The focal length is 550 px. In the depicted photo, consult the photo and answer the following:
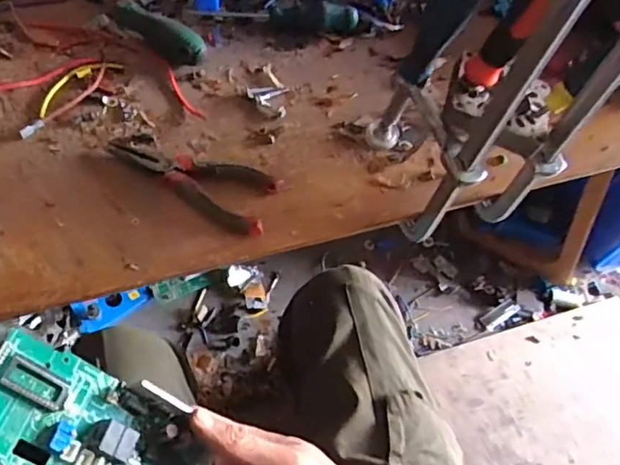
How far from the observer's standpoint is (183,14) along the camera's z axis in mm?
577

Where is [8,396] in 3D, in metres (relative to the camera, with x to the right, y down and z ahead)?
(-0.162, 0.088, 0.276)

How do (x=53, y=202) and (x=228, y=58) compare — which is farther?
(x=228, y=58)

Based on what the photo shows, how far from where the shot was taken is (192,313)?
3.810 ft

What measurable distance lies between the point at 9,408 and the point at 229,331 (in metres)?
0.884

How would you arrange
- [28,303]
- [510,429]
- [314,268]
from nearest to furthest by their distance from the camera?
[28,303] → [510,429] → [314,268]

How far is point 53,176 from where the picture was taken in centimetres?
45.5

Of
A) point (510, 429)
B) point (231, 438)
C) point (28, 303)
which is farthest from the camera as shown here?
point (510, 429)

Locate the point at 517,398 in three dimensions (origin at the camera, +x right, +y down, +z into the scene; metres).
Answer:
(0.399, 0.326, 1.134)

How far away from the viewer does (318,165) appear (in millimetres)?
502

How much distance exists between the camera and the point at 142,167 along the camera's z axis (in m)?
0.464

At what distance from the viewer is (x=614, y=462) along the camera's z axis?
1.089 meters

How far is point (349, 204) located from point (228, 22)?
0.247 meters

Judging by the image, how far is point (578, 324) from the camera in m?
1.270

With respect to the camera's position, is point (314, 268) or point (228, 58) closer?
point (228, 58)

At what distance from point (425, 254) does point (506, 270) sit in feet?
0.575

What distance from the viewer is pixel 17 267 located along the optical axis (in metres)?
0.416

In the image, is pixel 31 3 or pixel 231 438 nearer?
pixel 231 438

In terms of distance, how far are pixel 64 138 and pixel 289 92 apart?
0.216 m

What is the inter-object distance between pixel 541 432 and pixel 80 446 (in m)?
1.030

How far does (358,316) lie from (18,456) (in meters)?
0.372

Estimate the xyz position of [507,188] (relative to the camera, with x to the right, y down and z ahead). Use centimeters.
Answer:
(16.7, -3.7, 50.5)

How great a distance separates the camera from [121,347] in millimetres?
546
